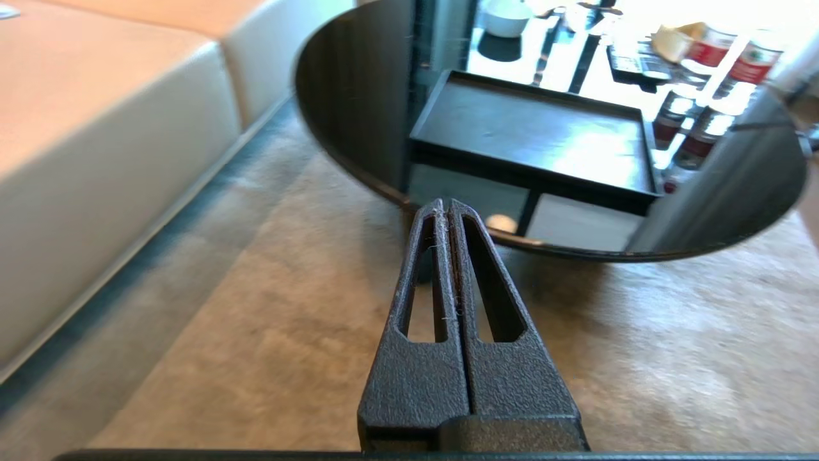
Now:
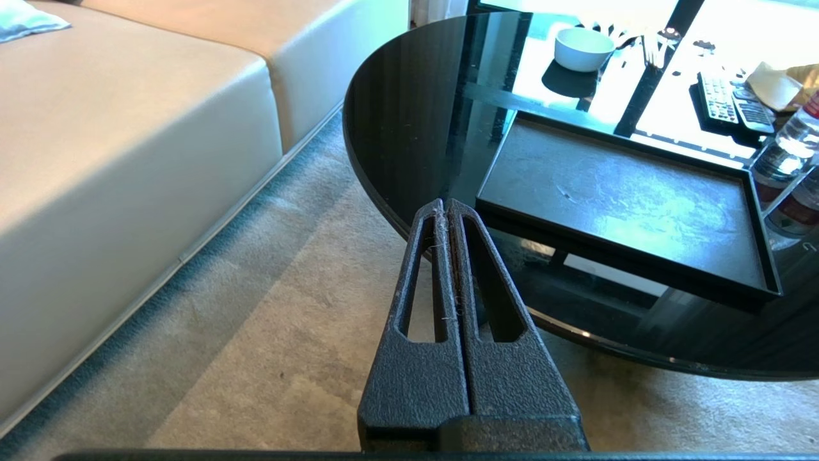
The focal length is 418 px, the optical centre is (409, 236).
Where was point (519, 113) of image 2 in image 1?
[453, 72]
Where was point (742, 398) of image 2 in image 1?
[666, 317]
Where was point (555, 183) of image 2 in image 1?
[481, 125]
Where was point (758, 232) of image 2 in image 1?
[647, 153]
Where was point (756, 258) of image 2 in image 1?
[645, 173]
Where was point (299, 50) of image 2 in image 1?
[248, 32]
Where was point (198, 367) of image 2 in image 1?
[173, 331]
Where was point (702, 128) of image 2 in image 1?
[615, 80]
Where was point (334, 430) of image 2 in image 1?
[307, 373]
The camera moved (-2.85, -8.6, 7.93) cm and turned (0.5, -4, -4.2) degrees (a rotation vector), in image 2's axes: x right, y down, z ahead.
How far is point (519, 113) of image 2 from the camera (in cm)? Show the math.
In image 1: (453, 72)
Lens distortion: small
Corrected for the turn = (453, 72) rotated by (-0.5, 4, 4.2) degrees = (494, 79)
Shift in y = 79 - 113 = -34 px
Pixels from centre = 79 - 236 = -157 px
Depth = (focal length * move down - pixels from centre * move ahead) / shift = (418 * (-8.6) - (-157) * 7.93) / (-34) = (-3594.8 - (-1245.01)) / (-34) = -2349.79 / (-34) = 69.1 cm
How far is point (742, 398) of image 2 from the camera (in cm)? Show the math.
In image 1: (666, 317)
Lens distortion: small
Corrected for the turn = (666, 317) rotated by (-0.5, 4, 4.2) degrees = (701, 345)
Shift in y = 345 - 398 = -53 px
Pixels from centre = 345 - 236 = 109 px
Depth = (focal length * move down - pixels from centre * move ahead) / shift = (418 * (-8.6) - 109 * 7.93) / (-53) = (-3594.8 - 864.37) / (-53) = -4459.17 / (-53) = 84.1 cm
